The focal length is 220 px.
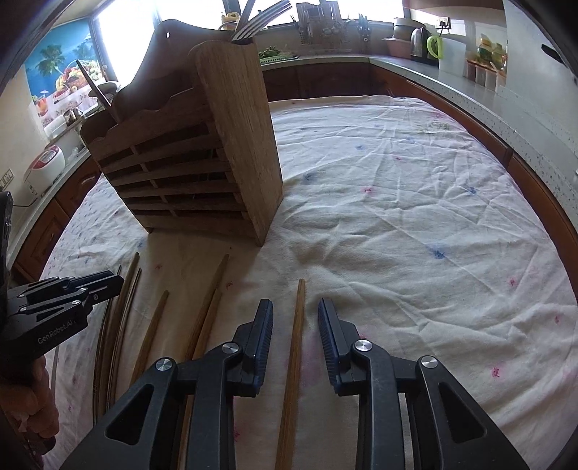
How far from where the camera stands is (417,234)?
14.5cm

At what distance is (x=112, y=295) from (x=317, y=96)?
45.25 inches

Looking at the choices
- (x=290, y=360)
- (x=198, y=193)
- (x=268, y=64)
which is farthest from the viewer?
(x=268, y=64)

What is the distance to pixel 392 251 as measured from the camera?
0.141 metres

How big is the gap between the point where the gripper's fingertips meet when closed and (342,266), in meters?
0.041

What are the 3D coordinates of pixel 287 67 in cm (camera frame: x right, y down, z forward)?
(-3.0, -85.9, 80.2)

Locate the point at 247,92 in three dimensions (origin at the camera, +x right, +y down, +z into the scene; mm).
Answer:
(-27, -91, 106)

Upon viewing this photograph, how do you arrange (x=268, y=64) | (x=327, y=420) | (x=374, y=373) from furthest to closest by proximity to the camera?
(x=268, y=64) → (x=327, y=420) → (x=374, y=373)

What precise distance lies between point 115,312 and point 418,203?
0.910 feet

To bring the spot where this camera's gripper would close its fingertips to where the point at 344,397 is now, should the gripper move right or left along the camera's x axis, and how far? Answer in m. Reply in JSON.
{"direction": "right", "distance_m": 0.025}

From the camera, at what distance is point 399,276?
12.9cm

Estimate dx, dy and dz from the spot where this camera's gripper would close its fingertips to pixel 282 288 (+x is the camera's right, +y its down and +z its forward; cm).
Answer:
(-0.8, -1.1, 0.9)

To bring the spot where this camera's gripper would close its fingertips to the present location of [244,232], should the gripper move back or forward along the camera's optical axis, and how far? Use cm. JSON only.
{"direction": "forward", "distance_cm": 2.7}

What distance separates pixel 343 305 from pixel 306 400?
0.191 feet

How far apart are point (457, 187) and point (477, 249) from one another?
76 millimetres

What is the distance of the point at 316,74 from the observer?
824 mm

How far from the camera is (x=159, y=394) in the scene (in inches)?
1.90

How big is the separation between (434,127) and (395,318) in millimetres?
302

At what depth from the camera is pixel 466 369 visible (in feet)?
0.273

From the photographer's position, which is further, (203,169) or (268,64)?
(268,64)

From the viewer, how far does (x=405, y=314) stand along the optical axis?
113mm

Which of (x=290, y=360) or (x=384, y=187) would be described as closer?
(x=290, y=360)

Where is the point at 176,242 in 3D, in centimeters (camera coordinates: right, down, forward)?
(-10.5, -0.5, 18.1)

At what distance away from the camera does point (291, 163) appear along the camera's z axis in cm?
22.6

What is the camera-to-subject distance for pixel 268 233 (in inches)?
6.66

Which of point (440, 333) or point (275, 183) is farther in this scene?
point (275, 183)

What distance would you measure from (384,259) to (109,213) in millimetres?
365
